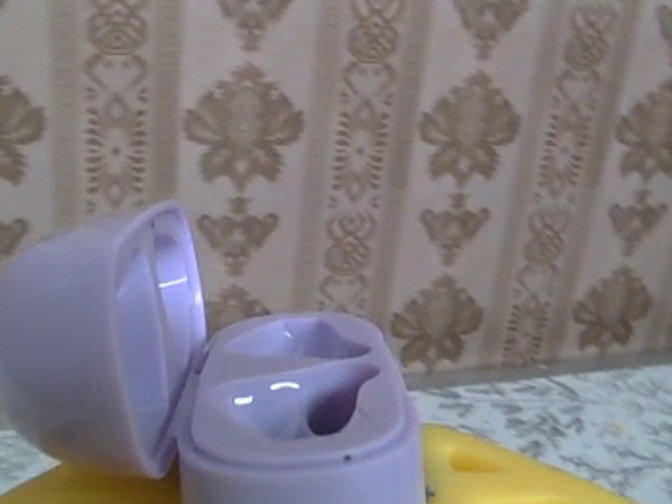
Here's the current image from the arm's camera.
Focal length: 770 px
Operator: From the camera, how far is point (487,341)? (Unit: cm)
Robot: 55.2cm.
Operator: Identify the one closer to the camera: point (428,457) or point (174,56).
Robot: Point (428,457).
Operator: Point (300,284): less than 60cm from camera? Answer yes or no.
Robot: Yes.
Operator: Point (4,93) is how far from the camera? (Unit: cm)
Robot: 37.9cm.
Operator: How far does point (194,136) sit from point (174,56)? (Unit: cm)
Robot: 4.7cm.
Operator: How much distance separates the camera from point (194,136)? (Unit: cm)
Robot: 42.0cm.
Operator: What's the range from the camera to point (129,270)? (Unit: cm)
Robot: 6.6cm.
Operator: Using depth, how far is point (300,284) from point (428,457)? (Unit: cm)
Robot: 40.7cm.
